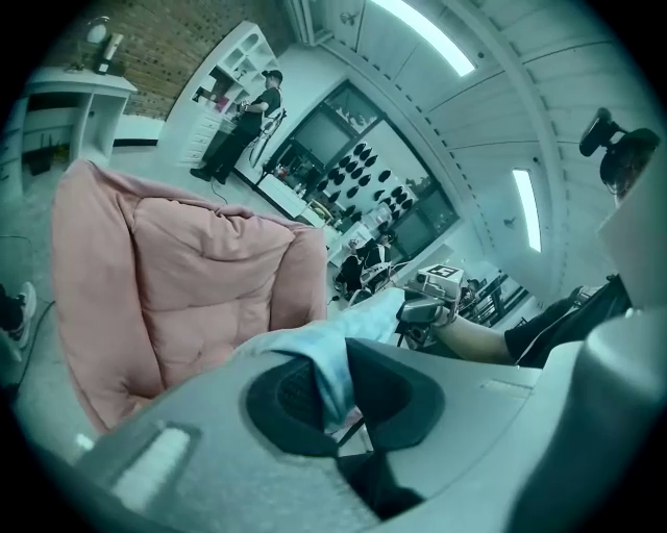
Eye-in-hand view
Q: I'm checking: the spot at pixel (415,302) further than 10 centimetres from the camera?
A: Yes.
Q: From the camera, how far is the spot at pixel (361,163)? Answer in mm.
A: 2617 millimetres.
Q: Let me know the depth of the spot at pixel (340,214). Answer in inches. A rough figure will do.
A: 120 inches.
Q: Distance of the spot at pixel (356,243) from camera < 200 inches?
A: Yes.
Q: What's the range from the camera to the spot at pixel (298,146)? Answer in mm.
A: 2413 millimetres.
